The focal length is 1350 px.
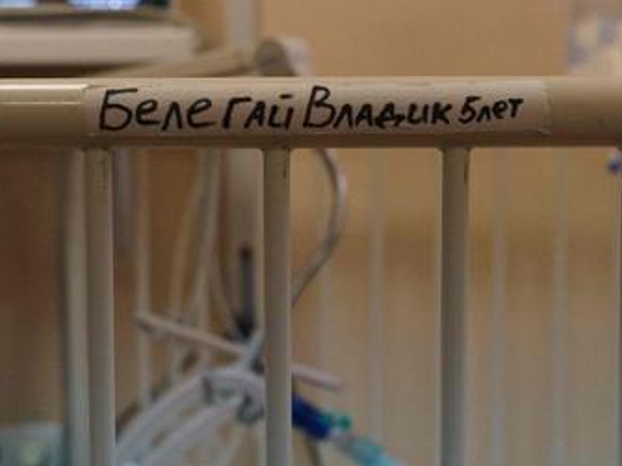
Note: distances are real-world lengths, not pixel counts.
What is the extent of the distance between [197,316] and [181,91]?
155cm

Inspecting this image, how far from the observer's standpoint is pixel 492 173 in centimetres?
225

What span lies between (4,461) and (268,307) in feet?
5.36

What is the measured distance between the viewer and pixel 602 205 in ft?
7.41

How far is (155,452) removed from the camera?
1.55m

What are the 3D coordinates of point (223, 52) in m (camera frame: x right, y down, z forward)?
(-0.10, -0.20, 1.51)

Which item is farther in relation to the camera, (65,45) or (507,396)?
(507,396)

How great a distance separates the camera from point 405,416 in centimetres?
228

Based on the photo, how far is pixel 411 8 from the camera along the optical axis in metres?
2.26

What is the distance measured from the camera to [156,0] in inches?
80.3

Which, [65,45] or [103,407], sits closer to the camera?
[103,407]

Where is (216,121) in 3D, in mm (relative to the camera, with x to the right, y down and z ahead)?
(-49, -58, 711)

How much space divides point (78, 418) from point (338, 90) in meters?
1.61

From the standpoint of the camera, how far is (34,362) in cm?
230

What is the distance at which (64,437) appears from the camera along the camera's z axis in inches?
89.7

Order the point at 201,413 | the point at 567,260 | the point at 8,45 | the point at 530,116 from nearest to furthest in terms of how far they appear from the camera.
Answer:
the point at 530,116 < the point at 201,413 < the point at 8,45 < the point at 567,260

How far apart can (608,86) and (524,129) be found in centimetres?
5

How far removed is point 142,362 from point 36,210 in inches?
12.7

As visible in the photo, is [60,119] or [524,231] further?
[524,231]

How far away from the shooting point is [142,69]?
66.2 inches

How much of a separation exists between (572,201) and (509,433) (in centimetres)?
41

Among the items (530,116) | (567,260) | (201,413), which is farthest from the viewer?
(567,260)

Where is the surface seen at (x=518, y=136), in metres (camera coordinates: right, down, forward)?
(0.11, -0.05, 0.71)
